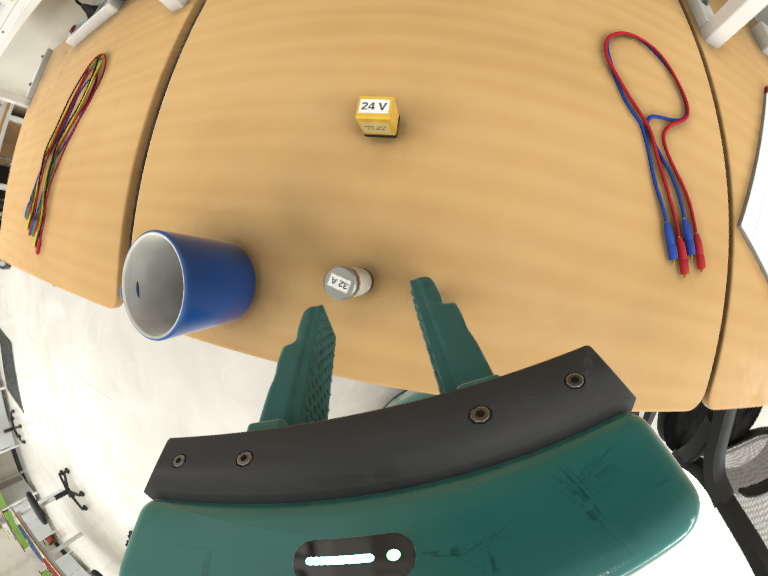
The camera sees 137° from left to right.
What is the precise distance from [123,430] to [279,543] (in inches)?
83.39

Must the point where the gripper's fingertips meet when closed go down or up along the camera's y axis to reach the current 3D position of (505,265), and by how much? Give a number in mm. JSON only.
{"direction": "up", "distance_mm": 28}

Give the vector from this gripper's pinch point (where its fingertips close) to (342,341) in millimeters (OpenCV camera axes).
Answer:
(-28, 34, 110)

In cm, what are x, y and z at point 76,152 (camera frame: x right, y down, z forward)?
(-52.8, -23.3, 33.2)

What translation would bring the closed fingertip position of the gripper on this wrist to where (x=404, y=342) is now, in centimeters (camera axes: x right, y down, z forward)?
(2.3, 3.3, 10.2)

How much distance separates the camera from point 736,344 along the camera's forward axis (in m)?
0.193

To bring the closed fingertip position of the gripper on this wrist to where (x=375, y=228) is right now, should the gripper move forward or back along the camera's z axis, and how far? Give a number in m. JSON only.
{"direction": "forward", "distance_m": 0.101}

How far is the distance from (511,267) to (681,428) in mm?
651

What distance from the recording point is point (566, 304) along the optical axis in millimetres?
231

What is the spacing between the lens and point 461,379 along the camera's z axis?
82mm

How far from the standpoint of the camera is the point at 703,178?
19.6cm

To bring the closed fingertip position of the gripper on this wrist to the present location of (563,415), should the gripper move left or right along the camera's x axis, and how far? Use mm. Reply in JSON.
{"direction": "right", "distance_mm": 39}

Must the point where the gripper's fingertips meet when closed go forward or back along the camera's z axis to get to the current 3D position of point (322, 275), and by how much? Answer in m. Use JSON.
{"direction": "forward", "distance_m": 0.110}

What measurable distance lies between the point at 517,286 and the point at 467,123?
0.141 meters

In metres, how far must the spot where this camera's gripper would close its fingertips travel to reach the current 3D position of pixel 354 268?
0.072

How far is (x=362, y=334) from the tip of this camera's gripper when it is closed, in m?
0.111

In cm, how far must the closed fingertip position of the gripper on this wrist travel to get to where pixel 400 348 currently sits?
11.1

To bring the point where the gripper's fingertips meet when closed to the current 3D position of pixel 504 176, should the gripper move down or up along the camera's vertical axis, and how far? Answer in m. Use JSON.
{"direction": "up", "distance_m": 0.100}

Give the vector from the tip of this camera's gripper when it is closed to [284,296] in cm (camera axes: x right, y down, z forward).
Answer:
(-8.0, -0.3, 11.7)

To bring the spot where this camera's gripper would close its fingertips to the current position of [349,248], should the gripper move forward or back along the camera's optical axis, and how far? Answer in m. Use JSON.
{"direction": "forward", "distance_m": 0.106}
